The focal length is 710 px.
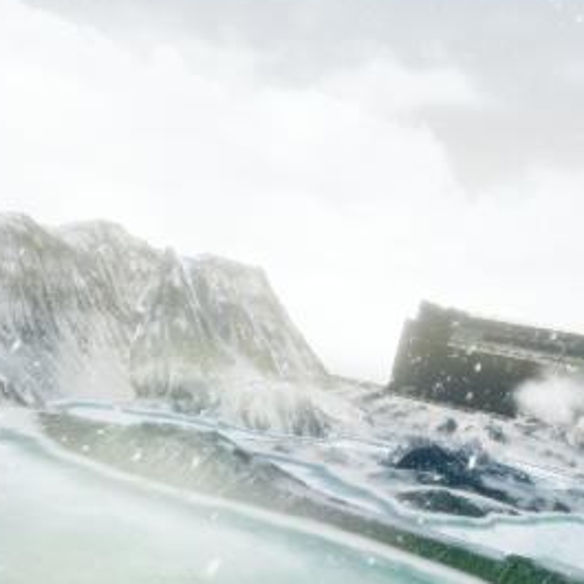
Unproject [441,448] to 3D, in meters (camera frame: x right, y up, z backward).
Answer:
(3.98, -4.28, -18.98)

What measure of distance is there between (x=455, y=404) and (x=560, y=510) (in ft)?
52.9

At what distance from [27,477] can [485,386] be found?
2571 cm

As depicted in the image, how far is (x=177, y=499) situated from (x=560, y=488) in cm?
1447

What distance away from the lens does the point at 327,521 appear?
11.9 m

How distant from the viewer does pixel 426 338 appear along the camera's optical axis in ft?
116

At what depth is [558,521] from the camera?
17119 mm

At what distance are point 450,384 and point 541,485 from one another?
12.9 m

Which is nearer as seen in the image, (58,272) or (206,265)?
(58,272)

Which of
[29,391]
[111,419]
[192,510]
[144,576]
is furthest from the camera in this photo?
[111,419]

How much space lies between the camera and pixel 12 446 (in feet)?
43.8

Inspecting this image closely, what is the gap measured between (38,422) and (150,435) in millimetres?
3418

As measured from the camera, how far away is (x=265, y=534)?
36.8 ft

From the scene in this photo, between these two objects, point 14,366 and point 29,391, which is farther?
point 14,366

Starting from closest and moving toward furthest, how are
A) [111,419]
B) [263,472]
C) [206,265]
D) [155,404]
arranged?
[263,472], [111,419], [155,404], [206,265]

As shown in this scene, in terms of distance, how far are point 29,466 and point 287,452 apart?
24.0ft

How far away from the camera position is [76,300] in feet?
78.6

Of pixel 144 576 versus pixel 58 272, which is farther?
pixel 58 272

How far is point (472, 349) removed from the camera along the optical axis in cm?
3406

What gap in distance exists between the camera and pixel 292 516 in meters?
11.9

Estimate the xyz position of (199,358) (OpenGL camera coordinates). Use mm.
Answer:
(-3215, -2343, -24001)

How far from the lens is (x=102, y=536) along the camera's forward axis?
31.4 feet

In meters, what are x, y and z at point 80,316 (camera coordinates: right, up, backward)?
(-7.23, -0.88, -23.65)
